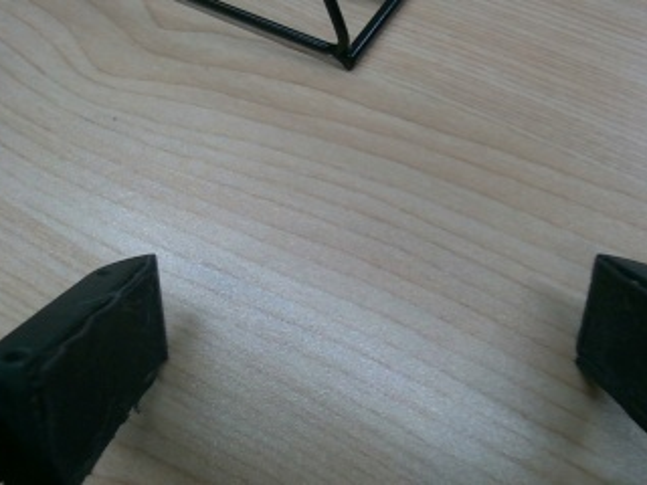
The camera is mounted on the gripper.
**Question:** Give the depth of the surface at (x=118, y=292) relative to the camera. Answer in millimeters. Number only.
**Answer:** 70

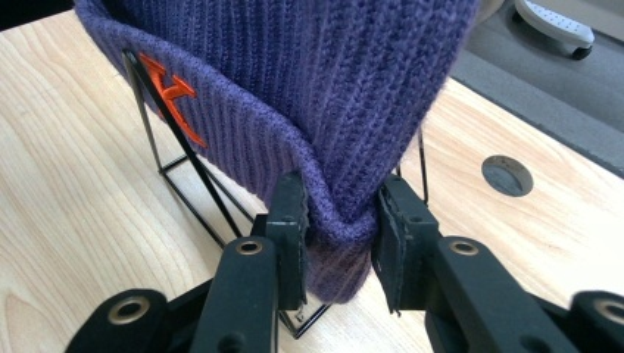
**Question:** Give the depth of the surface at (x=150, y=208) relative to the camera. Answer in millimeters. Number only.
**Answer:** 277

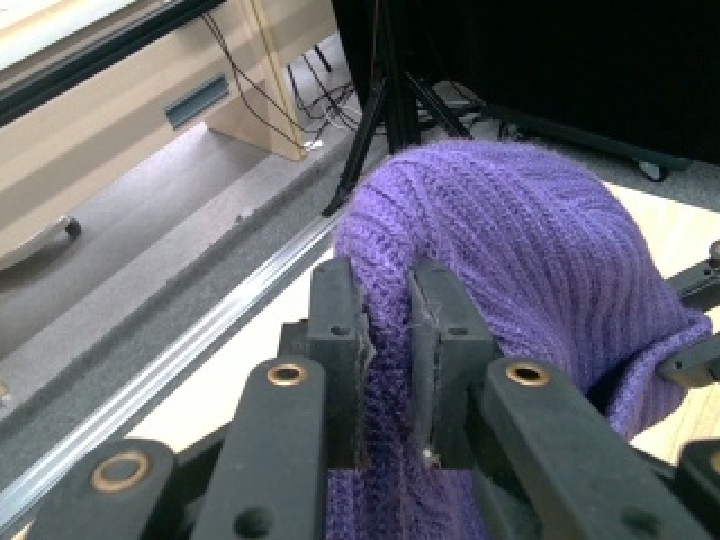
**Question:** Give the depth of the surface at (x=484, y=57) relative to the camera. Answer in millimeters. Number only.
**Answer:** 1487

